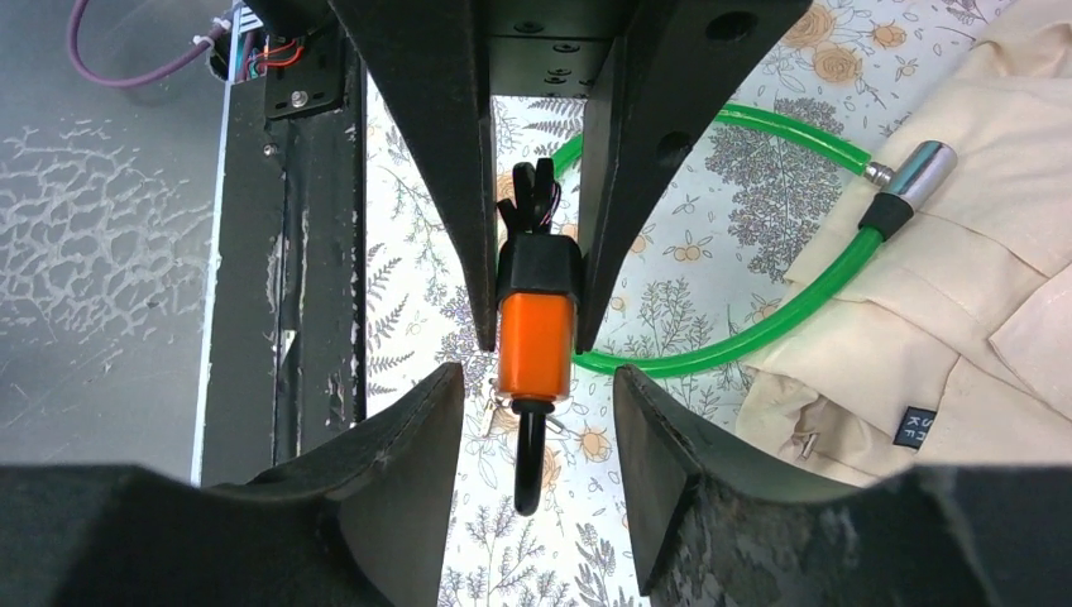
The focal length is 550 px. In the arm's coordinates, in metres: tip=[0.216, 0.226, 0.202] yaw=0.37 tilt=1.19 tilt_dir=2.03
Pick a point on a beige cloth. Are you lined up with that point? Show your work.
Beige cloth: at (939, 335)
Going straight down, the gripper lands at: (538, 376)
Offset right in the image: about 0.167 m
Offset up in the image: about 0.039 m
Image right, in the arm's axes = (cos(yaw), sin(yaw)) = (cos(0.37), sin(0.37)) = (0.932, 0.362)
Image up, in the arm's axes = (-sin(yaw), cos(yaw)) = (-0.362, 0.932)
Move = offset right * image right + offset up * image up = 0.167 * (0.932, 0.362) + 0.039 * (-0.362, 0.932) = (0.142, 0.097) m
Target = tip + move = (0.216, 0.226) + (0.142, 0.097) = (0.358, 0.323) m
Distance to move = sqrt(0.142^2 + 0.097^2) = 0.172 m
Lined up (within 0.02 m)? 0.172 >= 0.02, so no
